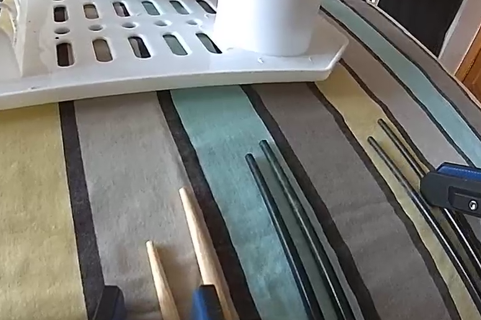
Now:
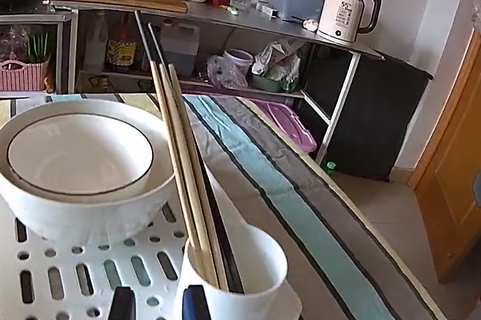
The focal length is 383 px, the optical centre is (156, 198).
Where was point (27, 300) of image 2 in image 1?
[59, 22]
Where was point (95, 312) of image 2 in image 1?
[131, 29]
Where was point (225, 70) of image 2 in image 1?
out of view
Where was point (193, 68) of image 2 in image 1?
out of view
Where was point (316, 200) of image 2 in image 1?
[354, 5]
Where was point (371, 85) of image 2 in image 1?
out of view
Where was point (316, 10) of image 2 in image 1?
out of view
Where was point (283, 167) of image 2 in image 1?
out of view
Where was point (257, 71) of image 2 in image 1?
out of view
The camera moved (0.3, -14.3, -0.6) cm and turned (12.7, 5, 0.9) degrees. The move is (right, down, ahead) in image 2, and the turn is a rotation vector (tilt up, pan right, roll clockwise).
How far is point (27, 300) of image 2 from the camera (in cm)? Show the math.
Same point in image 1: (59, 22)
Lens distortion: too large to triangulate
Depth by eye ≈ 26.6 cm
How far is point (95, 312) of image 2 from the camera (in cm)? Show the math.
Same point in image 1: (131, 29)
Lens distortion: too large to triangulate
Depth by eye ≈ 26.8 cm
